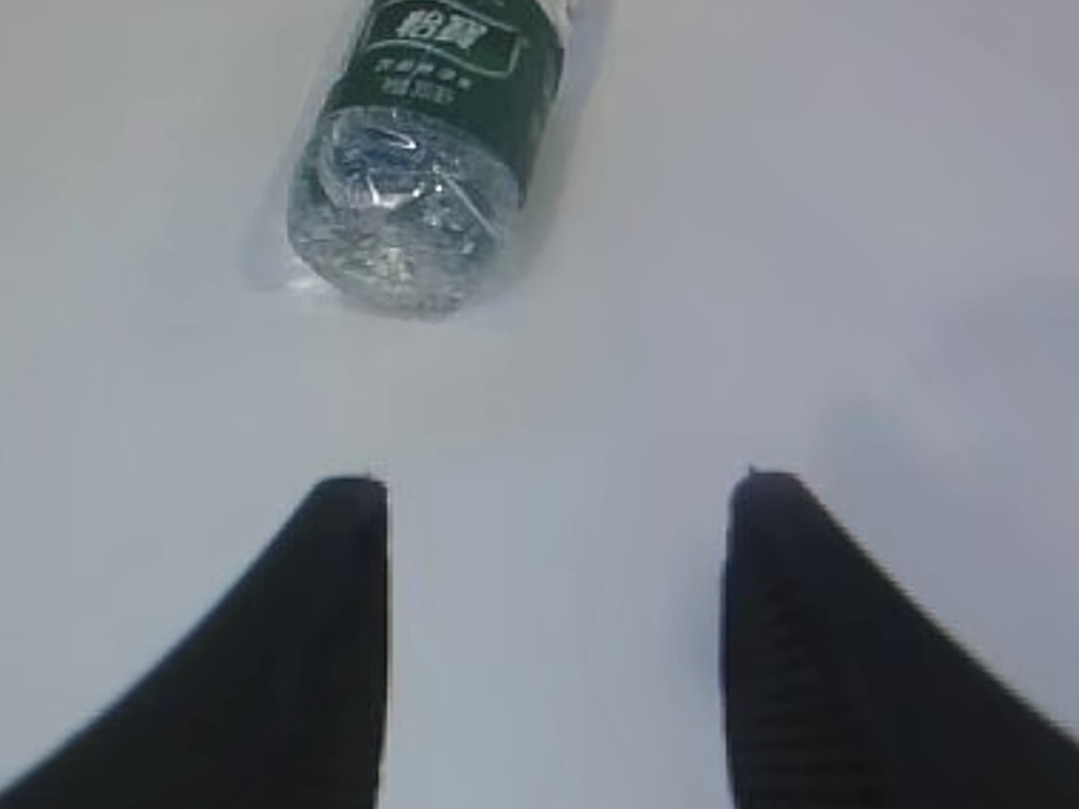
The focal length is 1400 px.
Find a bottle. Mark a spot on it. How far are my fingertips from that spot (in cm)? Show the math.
Where the fingertips would meet: pixel (554, 575), depth ≈ 12.0 cm
Bottle: pixel (417, 169), depth ≈ 36.2 cm
Forward = object depth − fingertip depth = 36.2 − 12.0 = 24.2 cm
Right of the fingertips ≈ -3.1 cm
Down from the fingertips ≈ -4.1 cm
Distance = √(forward² + right² + down²) = √(24.2² + (-3.1)² + (-4.1)²) = 24.7 cm
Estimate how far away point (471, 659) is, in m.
0.34
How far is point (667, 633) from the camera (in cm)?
34.0
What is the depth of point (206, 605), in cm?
36.0
